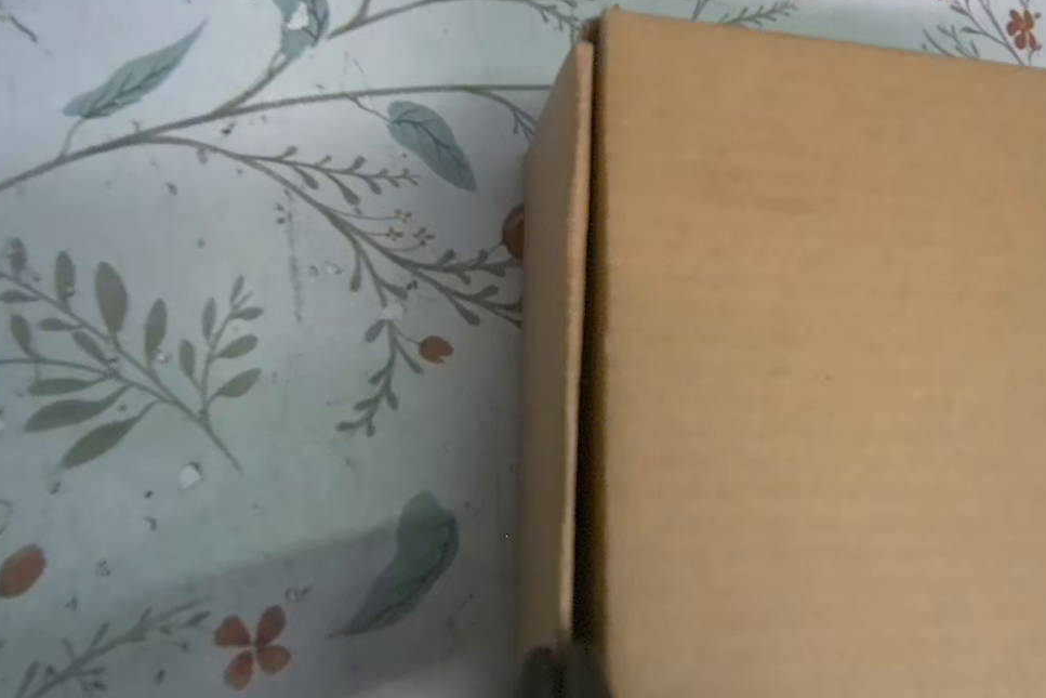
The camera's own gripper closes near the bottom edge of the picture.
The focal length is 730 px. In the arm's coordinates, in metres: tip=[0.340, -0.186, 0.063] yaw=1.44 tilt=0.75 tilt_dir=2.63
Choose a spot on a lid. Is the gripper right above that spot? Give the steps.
Lid: pixel (971, 411)
Where the gripper would land: (466, 617)
Offset right in the picture: about 0.067 m
Offset up in the picture: about 0.034 m
Picture right, in the arm's axes = (cos(yaw), sin(yaw)) = (cos(1.44), sin(1.44)) = (0.130, 0.991)
Picture up, in the arm's axes = (-sin(yaw), cos(yaw)) = (-0.991, 0.130)
Move = offset right * picture right + offset up * picture up = 0.067 * (0.130, 0.991) + 0.034 * (-0.991, 0.130) = (-0.025, 0.071) m
Target = tip + move = (0.340, -0.186) + (-0.025, 0.071) = (0.315, -0.115) m
Length of the move = sqrt((-0.025)^2 + 0.071^2) = 0.075 m
Lined up (within 0.02 m)? 0.075 >= 0.02, so no
